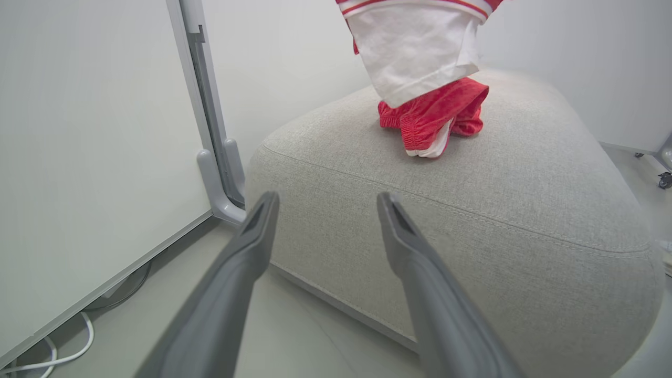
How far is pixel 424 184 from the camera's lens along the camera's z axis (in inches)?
11.79

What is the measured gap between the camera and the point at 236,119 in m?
0.67

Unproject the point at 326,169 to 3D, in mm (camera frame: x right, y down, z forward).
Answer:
(-12, -15, 352)

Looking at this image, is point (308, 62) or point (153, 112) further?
point (308, 62)

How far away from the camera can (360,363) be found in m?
0.44

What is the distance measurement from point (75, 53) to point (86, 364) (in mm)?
523

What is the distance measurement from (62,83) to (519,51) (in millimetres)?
1394

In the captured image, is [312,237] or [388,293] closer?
[388,293]

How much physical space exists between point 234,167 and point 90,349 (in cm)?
46.9

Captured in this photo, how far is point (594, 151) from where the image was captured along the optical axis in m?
0.34

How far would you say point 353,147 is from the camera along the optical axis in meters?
0.36

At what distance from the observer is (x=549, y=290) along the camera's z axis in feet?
0.78

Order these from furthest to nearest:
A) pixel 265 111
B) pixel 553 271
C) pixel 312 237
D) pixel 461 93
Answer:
1. pixel 265 111
2. pixel 312 237
3. pixel 461 93
4. pixel 553 271

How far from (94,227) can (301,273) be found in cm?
37.9

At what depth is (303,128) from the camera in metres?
0.43

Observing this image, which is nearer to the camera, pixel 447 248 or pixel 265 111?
pixel 447 248

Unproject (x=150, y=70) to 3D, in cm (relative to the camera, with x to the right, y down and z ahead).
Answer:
(-33.9, -20.2, 45.8)

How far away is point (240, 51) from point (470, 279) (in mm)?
663

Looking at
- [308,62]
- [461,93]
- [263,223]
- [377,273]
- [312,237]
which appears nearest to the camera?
[263,223]

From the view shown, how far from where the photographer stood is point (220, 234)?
70.2 centimetres

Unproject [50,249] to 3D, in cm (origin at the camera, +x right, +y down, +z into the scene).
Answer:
(-46.1, 11.2, 38.9)

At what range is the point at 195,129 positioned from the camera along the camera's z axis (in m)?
0.57

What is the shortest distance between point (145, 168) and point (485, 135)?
60.4 cm
